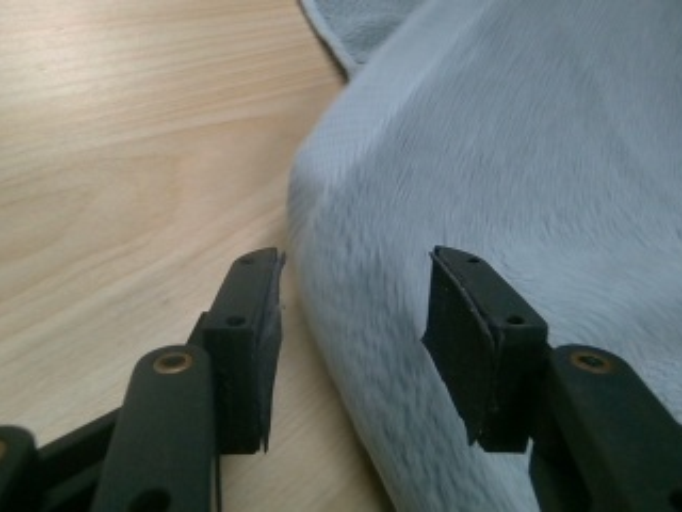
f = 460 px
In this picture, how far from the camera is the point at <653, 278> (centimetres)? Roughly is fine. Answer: 20cm
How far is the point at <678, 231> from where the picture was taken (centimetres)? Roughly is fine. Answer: 23cm
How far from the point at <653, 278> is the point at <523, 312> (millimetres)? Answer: 158mm
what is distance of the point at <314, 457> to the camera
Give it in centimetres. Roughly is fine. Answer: 12cm
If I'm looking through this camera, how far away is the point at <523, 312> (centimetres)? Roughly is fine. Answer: 8cm
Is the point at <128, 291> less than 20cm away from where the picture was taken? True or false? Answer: true
